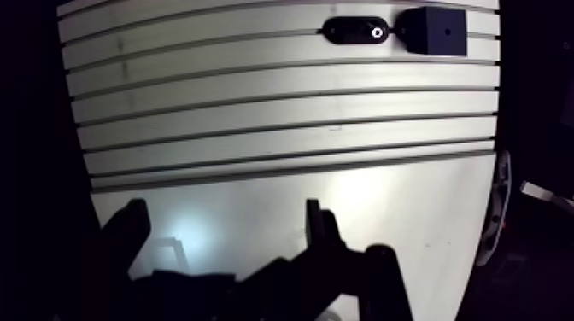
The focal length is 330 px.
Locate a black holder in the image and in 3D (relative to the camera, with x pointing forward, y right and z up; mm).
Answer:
[349,31], at (457, 100, 209)

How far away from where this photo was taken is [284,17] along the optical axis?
46.4 centimetres

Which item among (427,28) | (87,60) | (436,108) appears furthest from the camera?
(436,108)

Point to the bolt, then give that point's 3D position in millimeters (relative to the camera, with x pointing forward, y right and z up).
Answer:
(377, 32), at (461, 145, 213)

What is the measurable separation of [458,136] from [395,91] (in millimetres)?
159

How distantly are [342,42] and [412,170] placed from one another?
0.26 m

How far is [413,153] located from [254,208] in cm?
30.2

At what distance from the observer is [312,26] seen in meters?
0.47

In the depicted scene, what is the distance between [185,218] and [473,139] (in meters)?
0.56

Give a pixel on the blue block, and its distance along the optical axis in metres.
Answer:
(435, 31), 0.414 metres

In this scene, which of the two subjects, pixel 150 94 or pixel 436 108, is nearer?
pixel 150 94

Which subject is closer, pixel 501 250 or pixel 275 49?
pixel 275 49

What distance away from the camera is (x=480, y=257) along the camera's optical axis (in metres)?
0.65

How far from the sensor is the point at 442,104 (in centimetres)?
52.8

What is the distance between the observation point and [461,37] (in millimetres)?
418

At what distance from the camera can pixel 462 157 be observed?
559 millimetres

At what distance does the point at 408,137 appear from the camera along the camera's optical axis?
21.52 inches

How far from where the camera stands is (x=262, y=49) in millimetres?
481

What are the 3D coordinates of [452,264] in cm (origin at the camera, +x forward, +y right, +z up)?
(65.6, 38.6, -21.7)

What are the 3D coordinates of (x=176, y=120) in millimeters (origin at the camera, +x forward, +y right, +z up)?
(514, -175, 80)
